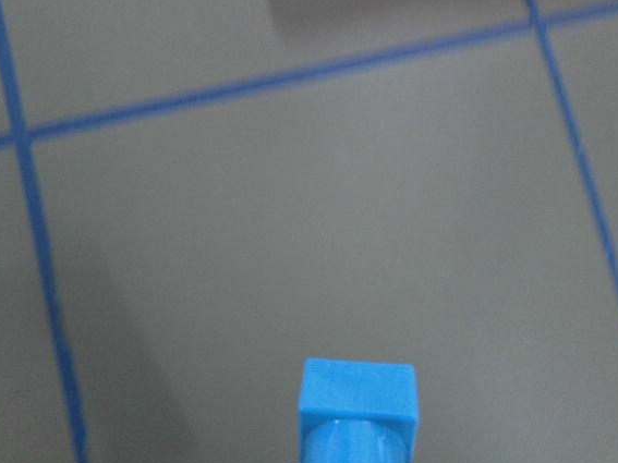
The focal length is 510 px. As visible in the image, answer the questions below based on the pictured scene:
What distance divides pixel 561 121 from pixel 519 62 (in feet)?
0.179

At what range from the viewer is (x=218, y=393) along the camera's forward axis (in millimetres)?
328

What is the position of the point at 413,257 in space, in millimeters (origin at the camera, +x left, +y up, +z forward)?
(-73, -18, 352)

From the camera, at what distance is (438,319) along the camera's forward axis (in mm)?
349

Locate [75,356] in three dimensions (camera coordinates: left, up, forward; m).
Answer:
(0.146, -0.079, 0.321)

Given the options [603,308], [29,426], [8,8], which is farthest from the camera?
[603,308]

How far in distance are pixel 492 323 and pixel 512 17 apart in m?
0.229

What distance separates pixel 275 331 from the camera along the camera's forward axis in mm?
337

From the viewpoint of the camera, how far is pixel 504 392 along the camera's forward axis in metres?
0.349

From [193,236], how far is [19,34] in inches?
7.03

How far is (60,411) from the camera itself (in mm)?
316

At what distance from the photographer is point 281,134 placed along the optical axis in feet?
1.152

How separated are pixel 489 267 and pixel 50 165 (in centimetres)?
30.5

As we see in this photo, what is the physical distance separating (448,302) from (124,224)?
224mm

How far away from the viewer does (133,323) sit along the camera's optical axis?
12.89 inches

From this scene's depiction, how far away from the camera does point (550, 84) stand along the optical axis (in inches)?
14.86

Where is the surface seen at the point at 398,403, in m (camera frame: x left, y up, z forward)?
(-0.025, -0.047, 0.139)

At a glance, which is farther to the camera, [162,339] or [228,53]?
[228,53]

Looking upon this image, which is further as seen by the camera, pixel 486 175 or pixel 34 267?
pixel 486 175

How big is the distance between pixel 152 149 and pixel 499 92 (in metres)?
0.253

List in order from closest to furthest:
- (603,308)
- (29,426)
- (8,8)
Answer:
(29,426)
(8,8)
(603,308)

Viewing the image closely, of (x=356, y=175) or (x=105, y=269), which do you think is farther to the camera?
(x=356, y=175)

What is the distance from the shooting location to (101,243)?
13.00 inches
